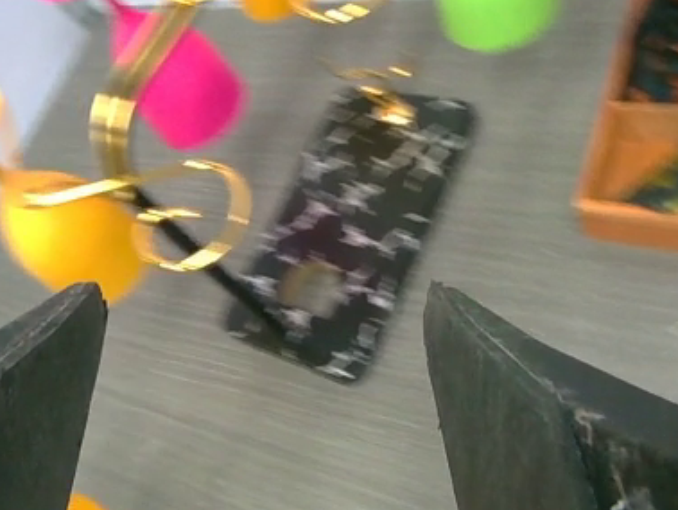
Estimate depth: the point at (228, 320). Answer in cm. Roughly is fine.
I'd say 60 cm.

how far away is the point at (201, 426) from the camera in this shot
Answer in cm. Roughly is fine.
Roughly 59 cm.

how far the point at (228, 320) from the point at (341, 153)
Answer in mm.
They're about 180 mm apart.

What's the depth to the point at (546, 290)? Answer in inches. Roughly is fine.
The camera is 21 in from the point at (546, 290).

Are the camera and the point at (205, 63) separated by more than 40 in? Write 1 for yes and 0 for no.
0

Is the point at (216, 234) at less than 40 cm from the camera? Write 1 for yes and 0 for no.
0

